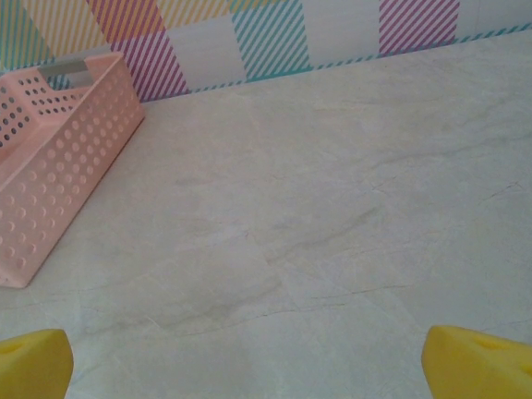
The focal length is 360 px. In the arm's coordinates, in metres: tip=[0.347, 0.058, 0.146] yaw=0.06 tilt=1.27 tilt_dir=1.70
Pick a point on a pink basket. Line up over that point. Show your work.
Pink basket: pixel (32, 181)
Going straight down, the gripper lands: below the picture
Offset right in the picture ≈ -0.205 m
Offset up in the picture ≈ 0.202 m
Picture right, in the arm's axes = (cos(yaw), sin(yaw)) = (cos(0.06), sin(0.06)) = (0.998, 0.060)
Picture up, in the arm's axes = (-sin(yaw), cos(yaw)) = (-0.060, 0.998)
Move = offset right × picture right + offset up × picture up = -0.205 × (0.998, 0.060) + 0.202 × (-0.060, 0.998) = (-0.217, 0.189) m
Target = tip + move = (0.347, 0.058) + (-0.217, 0.189) = (0.130, 0.247) m
Length of the move = √((-0.217)² + 0.189²) = 0.288 m
Lined up before the move (within 0.02 m)? 0.288 ≥ 0.02, so no
